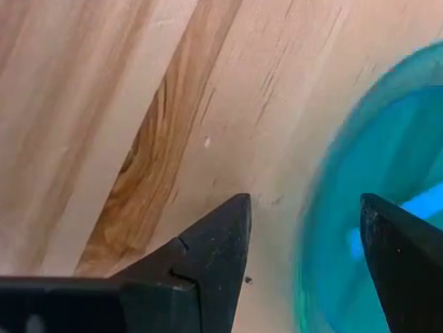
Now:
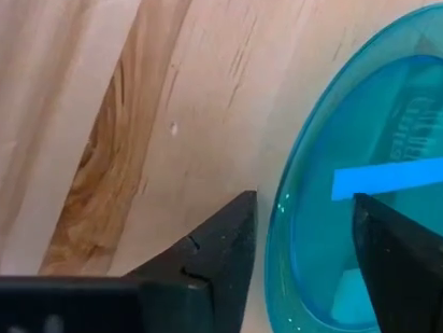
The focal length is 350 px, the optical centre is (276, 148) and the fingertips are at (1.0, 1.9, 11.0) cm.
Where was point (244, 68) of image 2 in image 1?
[273, 89]
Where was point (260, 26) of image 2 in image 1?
[291, 51]
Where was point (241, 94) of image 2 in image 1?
[269, 112]
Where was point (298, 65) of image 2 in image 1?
[322, 88]
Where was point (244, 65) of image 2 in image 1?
[273, 86]
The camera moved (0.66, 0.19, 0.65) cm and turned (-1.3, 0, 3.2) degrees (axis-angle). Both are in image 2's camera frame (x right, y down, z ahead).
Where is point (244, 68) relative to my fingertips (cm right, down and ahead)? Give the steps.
Match in image 1: (273, 89)
Lens distortion: small
Corrected for the turn = (273, 89) rotated by (1.3, 0, -3.2) degrees = (269, 81)
Parallax in x = 269 - 244 = 25 px
Pixels from centre = 269 - 276 = -7 px
Depth = (focal length * move right - pixels from centre * move ahead) / parallax = (350 * 0.66 - (-7) * 0.65) / 25 = (231 - (-4.55)) / 25 = 235.55 / 25 = 9.4 cm
Right of the camera = (x - centre x) * depth / focal length = (244 - 276) * 9.4 / 350 = -0.9 cm
Down from the camera = (y - centre y) * depth / focal length = (68 - 148) * 9.4 / 350 = -2.1 cm
From the fingertips = (right, down, depth) - fingertips = (-0.9, -2.1, 9.4) - (1.0, 1.9, 11.0) = (-1.9, -4.0, -1.6) cm
Would closing now pinch that exact spot? no
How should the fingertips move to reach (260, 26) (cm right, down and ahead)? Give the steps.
Match in image 1: (291, 51)
Lens distortion: small
Corrected for the turn = (291, 51) rotated by (1.3, 0, -3.2) degrees = (285, 42)
Parallax in x = 285 - 260 = 25 px
Pixels from centre = 285 - 276 = 9 px
Depth = (focal length * move right - pixels from centre * move ahead) / parallax = (350 * 0.66 - 9 * 0.65) / 25 = (231 - 5.85) / 25 = 225.15 / 25 = 9.0 cm
Right of the camera = (x - centre x) * depth / focal length = (260 - 276) * 9.0 / 350 = -0.4 cm
Down from the camera = (y - centre y) * depth / focal length = (26 - 148) * 9.0 / 350 = -3.1 cm
From the fingertips = (right, down, depth) - fingertips = (-0.4, -3.1, 9.0) - (1.0, 1.9, 11.0) = (-1.4, -5.0, -2.0) cm
Would closing now pinch that exact spot? no
